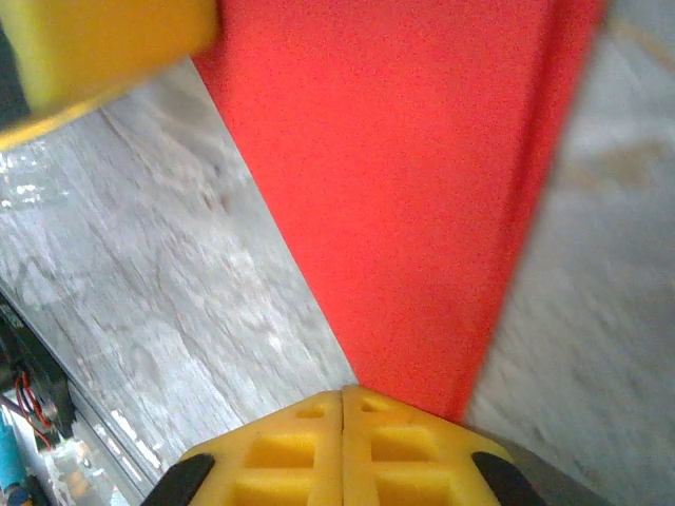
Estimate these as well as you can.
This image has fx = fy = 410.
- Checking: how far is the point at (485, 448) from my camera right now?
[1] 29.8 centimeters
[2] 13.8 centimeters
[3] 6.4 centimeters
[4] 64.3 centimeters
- 3
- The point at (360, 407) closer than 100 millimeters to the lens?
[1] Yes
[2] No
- 1
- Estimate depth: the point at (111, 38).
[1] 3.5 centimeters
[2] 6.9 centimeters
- 2
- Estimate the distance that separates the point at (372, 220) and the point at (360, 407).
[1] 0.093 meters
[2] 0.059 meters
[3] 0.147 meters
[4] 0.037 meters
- 4
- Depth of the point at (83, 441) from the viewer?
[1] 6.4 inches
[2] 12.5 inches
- 2
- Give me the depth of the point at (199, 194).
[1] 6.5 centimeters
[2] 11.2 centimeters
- 2
